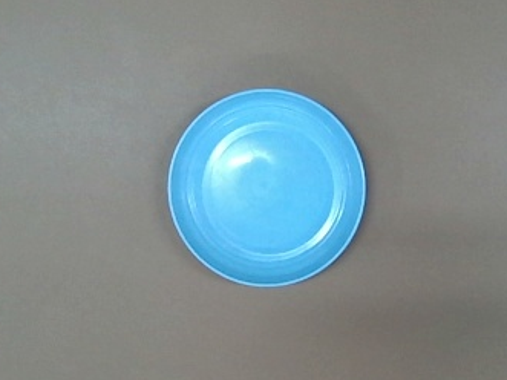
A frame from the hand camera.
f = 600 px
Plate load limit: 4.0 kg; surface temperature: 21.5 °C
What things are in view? A plate on a plain surface
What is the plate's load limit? 4.0 kg
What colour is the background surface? The surface is a greyish brown.
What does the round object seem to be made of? Shiny plastic
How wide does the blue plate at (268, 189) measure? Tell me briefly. The span of the blue plate at (268, 189) from edge to edge is 20.1 cm.
